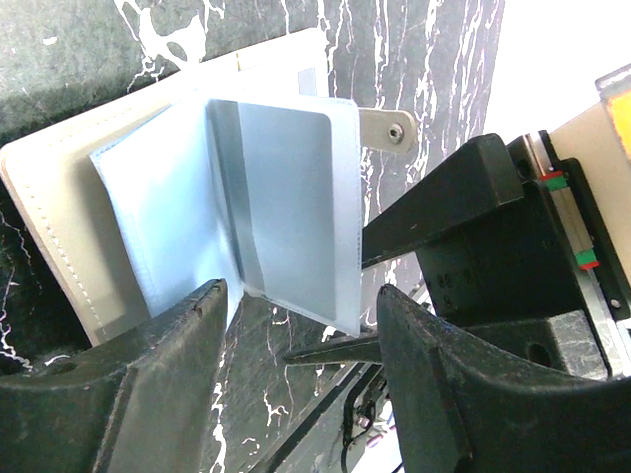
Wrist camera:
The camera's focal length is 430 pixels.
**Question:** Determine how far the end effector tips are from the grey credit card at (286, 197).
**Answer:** 33 millimetres.

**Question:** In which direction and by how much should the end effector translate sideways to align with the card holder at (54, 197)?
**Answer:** Left by 61 millimetres.

